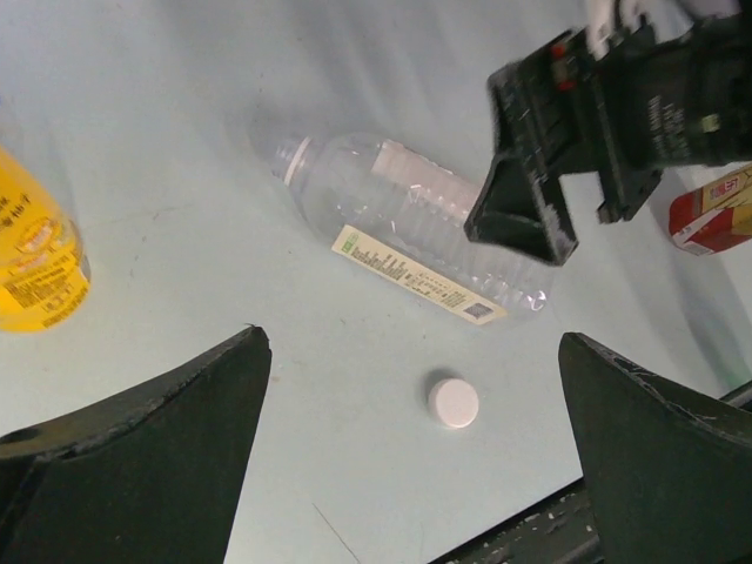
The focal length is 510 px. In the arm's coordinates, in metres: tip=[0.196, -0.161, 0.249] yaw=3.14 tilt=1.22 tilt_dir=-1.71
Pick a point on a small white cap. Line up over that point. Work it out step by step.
Small white cap: at (454, 404)
Going straight down, the gripper lands at: (296, 405)
Gap right in the image ≈ 0.122 m
Gap up in the image ≈ 0.004 m
Image right, in the arm's axes = (cos(yaw), sin(yaw)) = (cos(3.14), sin(3.14)) = (-1.000, 0.002)
Image up, in the arm's axes = (-sin(yaw), cos(yaw)) = (-0.002, -1.000)
Move = gap right * image right + gap up * image up = 0.122 * (-1.000, 0.002) + 0.004 * (-0.002, -1.000) = (-0.122, -0.004) m
New position = tip + move = (0.196, -0.161) + (-0.122, -0.004) = (0.074, -0.165) m
Distance to move = sqrt((-0.122)^2 + (-0.004)^2) = 0.122 m
Lined up before the move (within 0.02 m)? 0.122 >= 0.02, so no
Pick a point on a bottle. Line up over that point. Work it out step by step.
Bottle: at (384, 205)
Going straight down, the gripper lands at: (296, 405)
Gap right in the image ≈ 0.046 m
Gap up in the image ≈ 0.140 m
Image right, in the arm's axes = (cos(yaw), sin(yaw)) = (cos(3.14), sin(3.14)) = (-1.000, 0.002)
Image up, in the arm's axes = (-sin(yaw), cos(yaw)) = (-0.002, -1.000)
Move = gap right * image right + gap up * image up = 0.046 * (-1.000, 0.002) + 0.140 * (-0.002, -1.000) = (-0.046, -0.140) m
New position = tip + move = (0.196, -0.161) + (-0.046, -0.140) = (0.150, -0.301) m
Distance to move = sqrt((-0.046)^2 + (-0.140)^2) = 0.147 m
Lined up before the move (within 0.02 m)? 0.147 >= 0.02, so no
